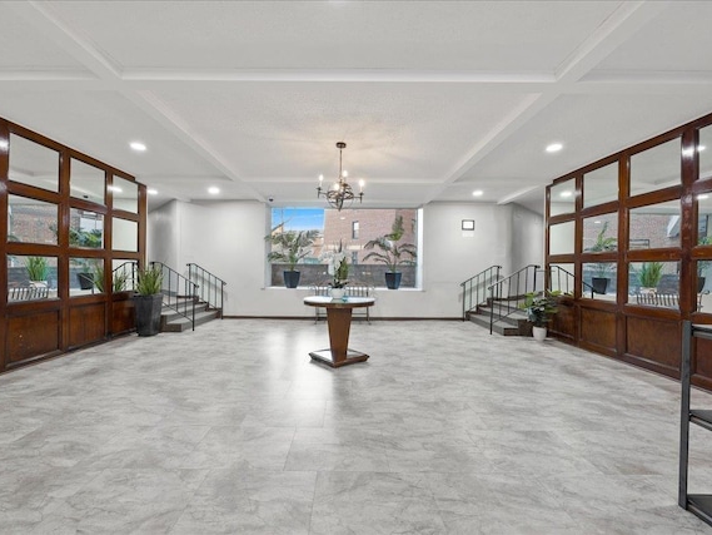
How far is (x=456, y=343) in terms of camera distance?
6.15m

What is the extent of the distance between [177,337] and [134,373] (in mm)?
2303

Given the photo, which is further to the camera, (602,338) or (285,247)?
(285,247)

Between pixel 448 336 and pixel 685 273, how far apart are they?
3567 millimetres

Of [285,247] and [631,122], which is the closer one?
[631,122]

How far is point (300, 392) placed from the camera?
354 centimetres

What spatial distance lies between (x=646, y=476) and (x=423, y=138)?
401cm

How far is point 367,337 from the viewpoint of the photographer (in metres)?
6.62

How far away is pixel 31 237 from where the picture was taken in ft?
14.5

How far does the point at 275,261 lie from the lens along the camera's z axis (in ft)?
30.2

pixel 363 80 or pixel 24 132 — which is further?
pixel 24 132

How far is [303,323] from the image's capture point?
27.1ft

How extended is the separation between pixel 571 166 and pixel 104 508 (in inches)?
280

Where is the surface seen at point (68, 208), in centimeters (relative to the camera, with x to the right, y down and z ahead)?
(-423, -86, 498)

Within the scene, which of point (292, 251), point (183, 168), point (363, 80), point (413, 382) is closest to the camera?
point (363, 80)

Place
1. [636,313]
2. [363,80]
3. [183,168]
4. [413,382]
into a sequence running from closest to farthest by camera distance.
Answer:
[363,80], [413,382], [636,313], [183,168]

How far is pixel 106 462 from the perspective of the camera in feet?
7.15

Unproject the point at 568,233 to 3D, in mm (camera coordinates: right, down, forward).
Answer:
(3938, -627, 6641)

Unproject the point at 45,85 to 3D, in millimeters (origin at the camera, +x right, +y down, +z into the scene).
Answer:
(-2917, -1703, 3181)

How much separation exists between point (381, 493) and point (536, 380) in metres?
2.94

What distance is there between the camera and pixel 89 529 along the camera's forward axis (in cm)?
162

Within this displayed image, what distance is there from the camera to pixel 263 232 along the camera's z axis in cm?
890

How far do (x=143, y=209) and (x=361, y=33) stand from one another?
6132 mm
